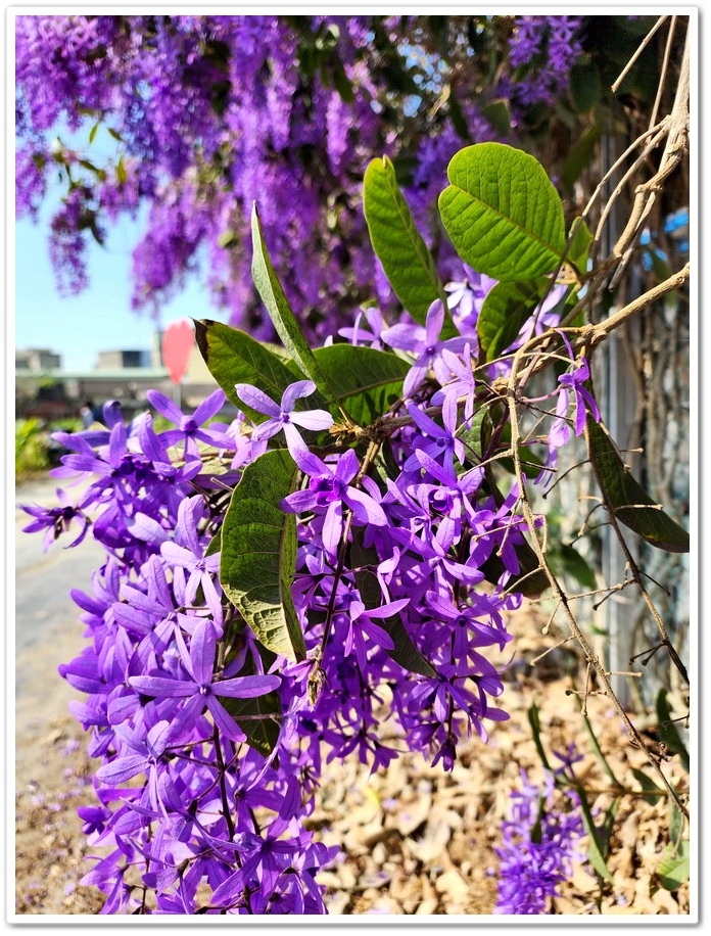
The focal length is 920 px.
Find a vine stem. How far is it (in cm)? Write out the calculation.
Pixel: (560, 593)
Endpoints: (515, 356), (686, 813)
Size in the image = √((686 − 515)² + (813 − 356)²) = 488 px
Actual size ≈ 14.2 cm
Distance = focal length × actual size / size in the image = 920 × 14.2 / 488 = 26.8 cm
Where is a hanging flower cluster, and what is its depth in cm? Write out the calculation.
Pixel: (352, 609)
Endpoints: (102, 910), (480, 302)
Size in the image = √((480 − 102)² + (910 − 302)²) = 716 px
Actual size ≈ 22.3 cm
Distance = focal length × actual size / size in the image = 920 × 22.3 / 716 = 28.7 cm
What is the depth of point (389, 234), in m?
0.307
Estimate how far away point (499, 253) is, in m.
0.298
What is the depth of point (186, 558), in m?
0.278
